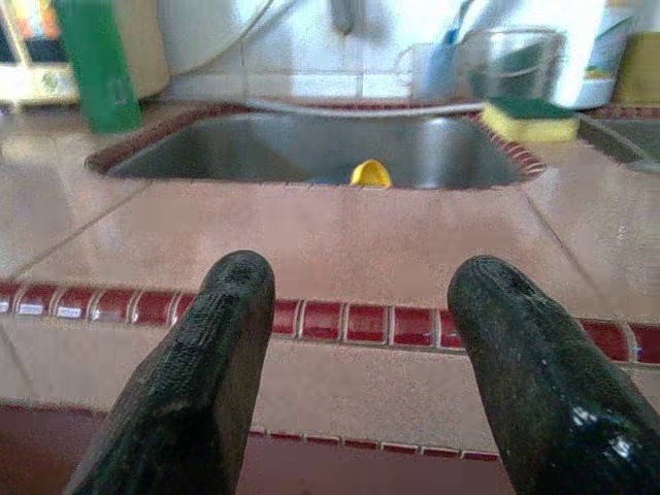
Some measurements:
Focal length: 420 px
Calculate the distance from the yellow cup at (370, 172) to pixel (592, 24). Measure in metres. Reply in plain English. Going straight from the yellow cup at (370, 172) to pixel (592, 24) covers 0.332m.
Where along the depth axis is the yellow cup at (370, 172), counting from the camera? Measure in metres. Reply in plain English. In camera coordinates, the yellow cup at (370, 172) has a depth of 0.479m.
Checking: how far is pixel (592, 24) from my camera right now? Measure in metres. Reply in plain English. In camera coordinates, pixel (592, 24) has a depth of 0.503m.
distance pixel (207, 73) and pixel (302, 392)
Measure in metres. Reply in plain English. The actual distance between pixel (207, 73) and pixel (302, 392) is close to 0.623m.
Find the depth of pixel (398, 352). Measure in metres. Reply in plain English. The picture puts pixel (398, 352) at a depth of 0.172m.
How far is pixel (637, 97) to pixel (638, 282)? Measure in metres. Reply in plain English. A string stretched from pixel (637, 97) to pixel (638, 282) would measure 0.541m.
